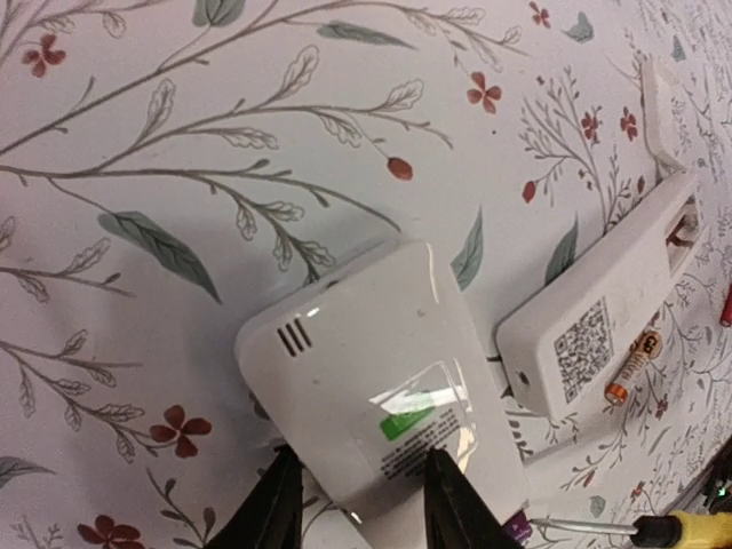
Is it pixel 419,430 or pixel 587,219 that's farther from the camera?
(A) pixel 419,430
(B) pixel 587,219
B
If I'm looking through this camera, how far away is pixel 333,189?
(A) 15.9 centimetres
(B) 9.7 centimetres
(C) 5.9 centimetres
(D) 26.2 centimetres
B
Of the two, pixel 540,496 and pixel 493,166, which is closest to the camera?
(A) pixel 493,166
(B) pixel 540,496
A
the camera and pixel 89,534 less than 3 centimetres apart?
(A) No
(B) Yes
A
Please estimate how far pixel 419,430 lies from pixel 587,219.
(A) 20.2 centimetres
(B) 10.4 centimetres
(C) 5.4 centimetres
B
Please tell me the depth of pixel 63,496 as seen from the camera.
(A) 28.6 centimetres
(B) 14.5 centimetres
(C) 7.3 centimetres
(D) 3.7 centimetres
C
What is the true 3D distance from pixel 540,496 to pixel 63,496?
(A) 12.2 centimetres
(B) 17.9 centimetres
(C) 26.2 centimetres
B
